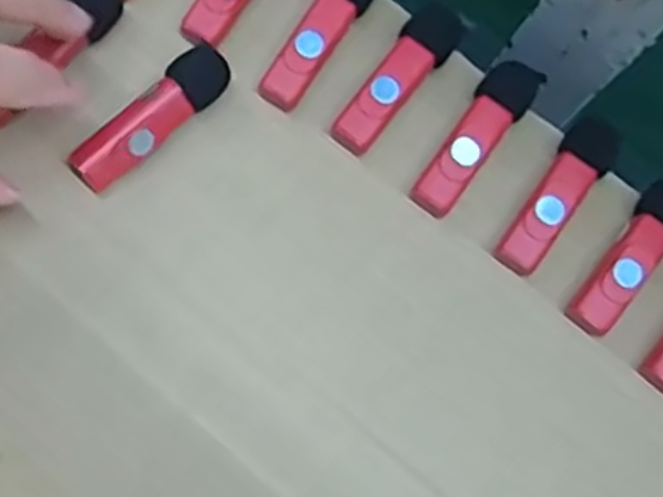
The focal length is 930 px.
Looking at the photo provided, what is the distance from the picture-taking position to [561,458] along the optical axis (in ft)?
1.061

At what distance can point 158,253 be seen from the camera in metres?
0.322

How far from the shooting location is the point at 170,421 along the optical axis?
0.314 metres

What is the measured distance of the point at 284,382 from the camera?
320 millimetres

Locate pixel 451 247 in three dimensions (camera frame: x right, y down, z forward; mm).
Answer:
(43, 0, 338)

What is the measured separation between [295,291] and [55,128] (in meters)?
0.104

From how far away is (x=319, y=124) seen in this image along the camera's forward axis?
0.340 metres

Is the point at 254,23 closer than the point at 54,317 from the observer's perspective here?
No

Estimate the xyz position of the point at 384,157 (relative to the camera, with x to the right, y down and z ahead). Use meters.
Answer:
(0.019, -0.033, 0.342)

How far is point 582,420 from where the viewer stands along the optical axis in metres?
0.329

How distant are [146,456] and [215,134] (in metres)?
0.115

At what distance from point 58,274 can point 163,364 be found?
4.8 cm

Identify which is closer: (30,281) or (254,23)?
(30,281)

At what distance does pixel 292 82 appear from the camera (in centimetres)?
33.1

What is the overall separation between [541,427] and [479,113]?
11.3 cm

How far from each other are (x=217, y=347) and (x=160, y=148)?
0.073 metres

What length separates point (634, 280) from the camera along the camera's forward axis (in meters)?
0.328

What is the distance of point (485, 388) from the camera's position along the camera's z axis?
1.080 feet

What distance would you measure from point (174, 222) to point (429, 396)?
0.353 feet

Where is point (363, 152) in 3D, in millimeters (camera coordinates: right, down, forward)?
(11, -35, 335)
